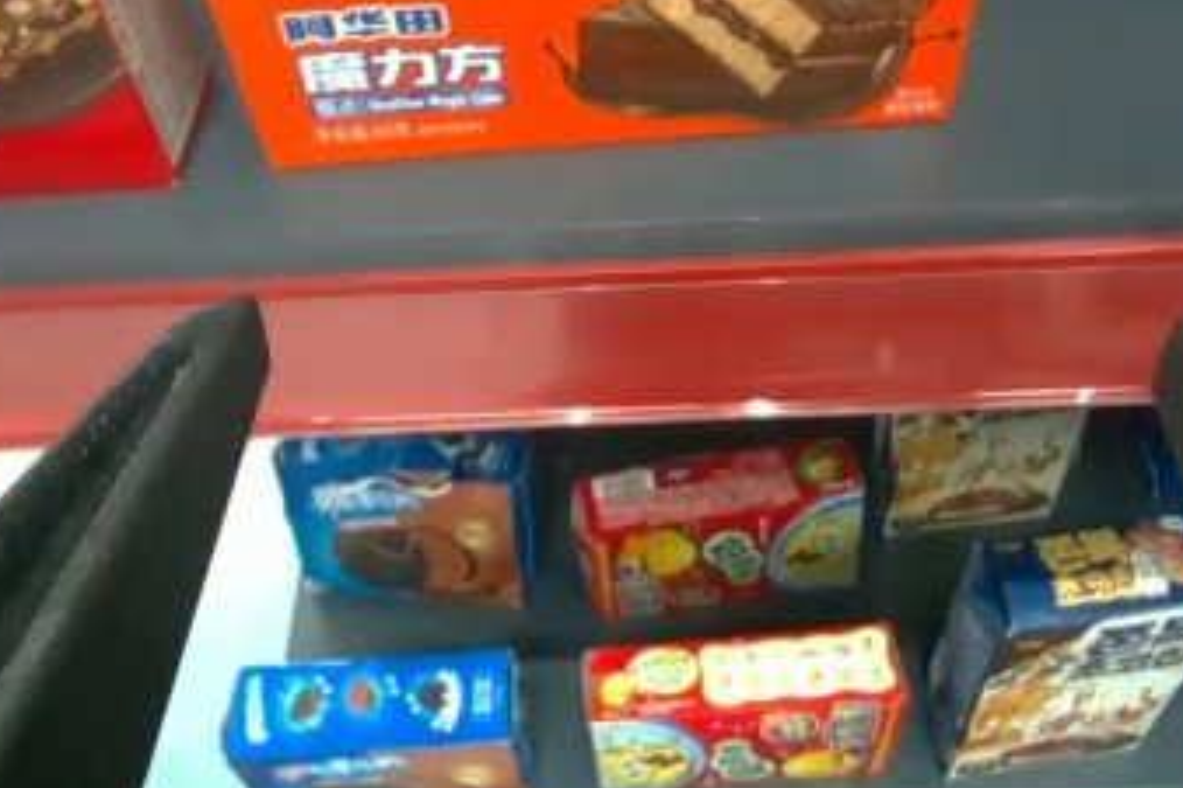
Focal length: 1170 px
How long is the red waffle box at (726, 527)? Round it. 6 inches
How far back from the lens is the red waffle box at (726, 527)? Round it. 23 inches
